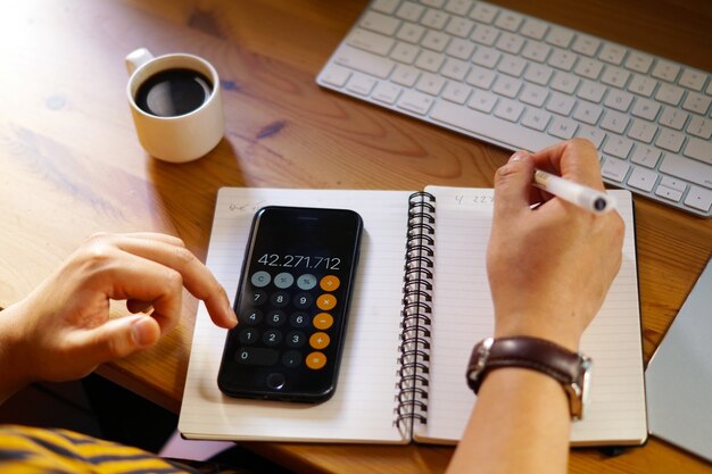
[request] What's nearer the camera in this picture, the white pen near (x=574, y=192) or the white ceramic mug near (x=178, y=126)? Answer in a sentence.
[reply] Of the white pen near (x=574, y=192) and the white ceramic mug near (x=178, y=126), the lower depth value goes to the white pen.
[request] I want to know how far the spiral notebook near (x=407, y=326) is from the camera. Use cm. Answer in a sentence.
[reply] The camera sees the spiral notebook near (x=407, y=326) at a depth of 76.4 cm.
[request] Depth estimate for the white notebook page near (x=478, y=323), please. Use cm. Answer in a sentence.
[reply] In this image, the depth of the white notebook page near (x=478, y=323) is roughly 76.3 cm.
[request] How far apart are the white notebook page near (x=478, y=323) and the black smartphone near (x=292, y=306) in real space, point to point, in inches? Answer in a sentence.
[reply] The Euclidean distance from the white notebook page near (x=478, y=323) to the black smartphone near (x=292, y=306) measures 4.6 in.
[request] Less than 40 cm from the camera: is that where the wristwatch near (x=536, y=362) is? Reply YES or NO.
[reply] NO
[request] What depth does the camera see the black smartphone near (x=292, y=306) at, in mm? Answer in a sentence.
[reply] The depth of the black smartphone near (x=292, y=306) is 769 mm.
